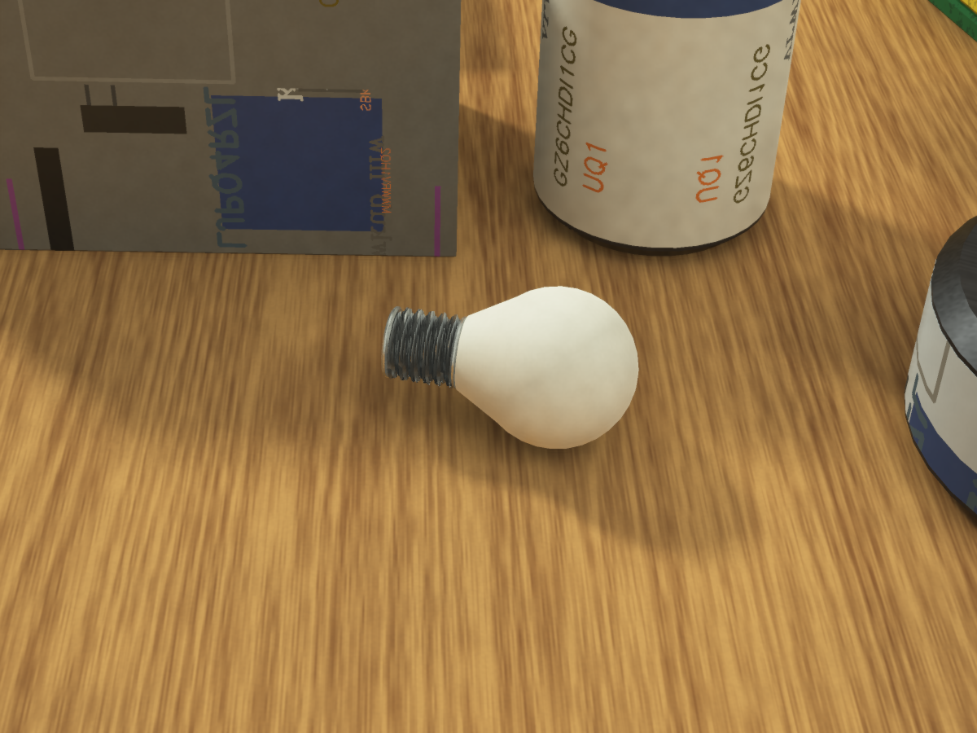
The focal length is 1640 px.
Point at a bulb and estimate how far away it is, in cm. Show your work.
Pixel: (525, 362)
Edge pixels: (382, 367), (637, 367)
Apparent size = 637 - 382 = 255 px
Physical size ≈ 4.7 cm
Distance from the camera = focal length * physical size / apparent size = 1640 * 4.7 / 255 = 30.2 cm
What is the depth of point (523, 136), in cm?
39.3
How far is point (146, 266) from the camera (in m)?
0.347
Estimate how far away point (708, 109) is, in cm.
32.9
